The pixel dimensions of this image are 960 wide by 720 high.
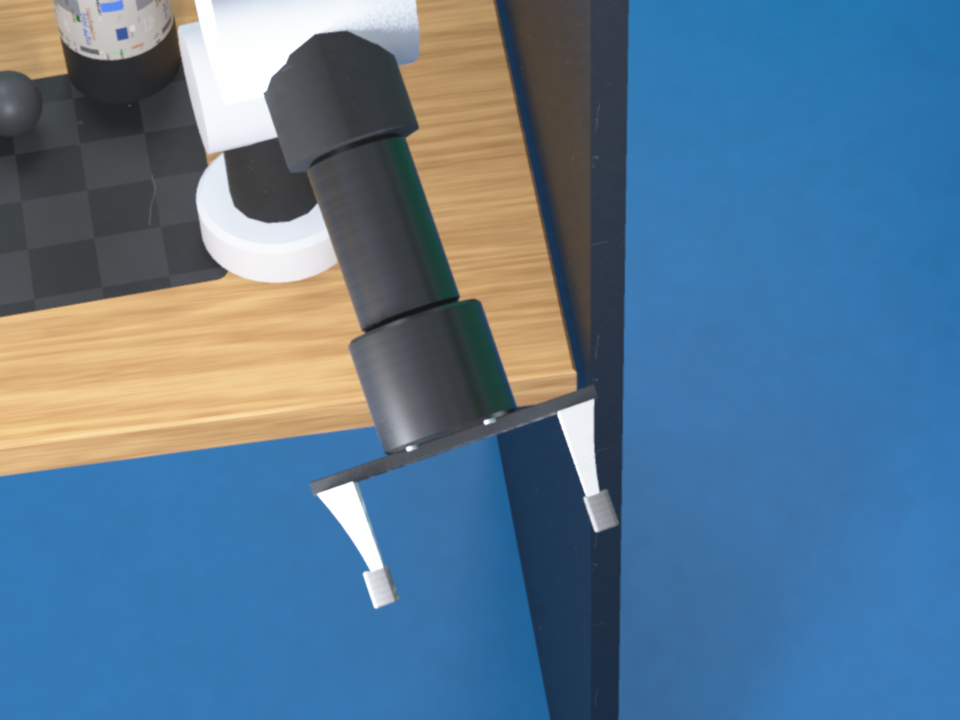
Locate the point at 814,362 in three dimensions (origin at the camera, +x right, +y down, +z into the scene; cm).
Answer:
(31.2, 0.2, 254.9)

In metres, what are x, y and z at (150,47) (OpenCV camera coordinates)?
(-0.213, -0.202, 1.771)

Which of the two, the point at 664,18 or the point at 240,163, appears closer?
the point at 240,163

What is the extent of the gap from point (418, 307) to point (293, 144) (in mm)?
87

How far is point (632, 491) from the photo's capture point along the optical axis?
246.1cm

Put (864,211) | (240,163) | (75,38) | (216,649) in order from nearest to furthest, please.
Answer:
1. (240,163)
2. (75,38)
3. (216,649)
4. (864,211)

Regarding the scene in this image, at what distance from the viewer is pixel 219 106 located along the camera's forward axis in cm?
158.2

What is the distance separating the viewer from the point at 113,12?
1.735m

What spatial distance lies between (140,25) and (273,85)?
0.627 metres

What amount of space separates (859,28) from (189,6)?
1.142 meters

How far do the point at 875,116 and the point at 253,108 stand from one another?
1277 mm

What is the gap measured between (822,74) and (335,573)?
772 mm

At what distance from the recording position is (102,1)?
172.7 cm

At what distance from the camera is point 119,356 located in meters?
1.662

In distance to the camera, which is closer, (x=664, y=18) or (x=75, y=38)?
(x=75, y=38)

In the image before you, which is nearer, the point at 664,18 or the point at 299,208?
the point at 299,208

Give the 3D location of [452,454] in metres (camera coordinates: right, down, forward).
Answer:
(-0.025, 0.086, 2.494)

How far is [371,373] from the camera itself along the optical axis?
1.140m

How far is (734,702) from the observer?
2318 millimetres

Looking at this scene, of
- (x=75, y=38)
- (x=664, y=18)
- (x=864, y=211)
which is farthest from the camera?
(x=664, y=18)

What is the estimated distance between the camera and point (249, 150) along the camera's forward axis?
5.353 ft

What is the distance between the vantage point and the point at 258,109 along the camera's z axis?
159.0 centimetres

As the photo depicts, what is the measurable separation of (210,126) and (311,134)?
45.9 centimetres
